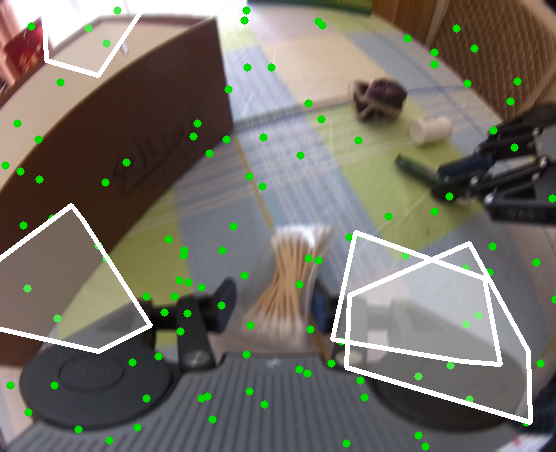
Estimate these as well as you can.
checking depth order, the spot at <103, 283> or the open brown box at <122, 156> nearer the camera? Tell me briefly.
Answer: The nearer one is the open brown box at <122, 156>.
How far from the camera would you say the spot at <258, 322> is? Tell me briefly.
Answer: Roughly 14.2 cm.
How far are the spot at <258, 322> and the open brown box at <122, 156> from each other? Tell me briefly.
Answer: Roughly 14.0 cm.
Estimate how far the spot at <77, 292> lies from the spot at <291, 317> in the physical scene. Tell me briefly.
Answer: It comes to 18.6 cm.
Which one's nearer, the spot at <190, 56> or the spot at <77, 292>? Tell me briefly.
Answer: The spot at <190, 56> is nearer.
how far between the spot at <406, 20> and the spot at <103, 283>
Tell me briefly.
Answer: Roughly 104.2 cm.
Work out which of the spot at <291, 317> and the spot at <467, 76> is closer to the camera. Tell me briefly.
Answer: Looks like the spot at <291, 317>.
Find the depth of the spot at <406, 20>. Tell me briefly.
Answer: The camera is 59.6 cm from the spot at <406, 20>.
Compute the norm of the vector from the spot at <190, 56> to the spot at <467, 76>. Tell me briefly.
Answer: Best guess: 86.0 cm.
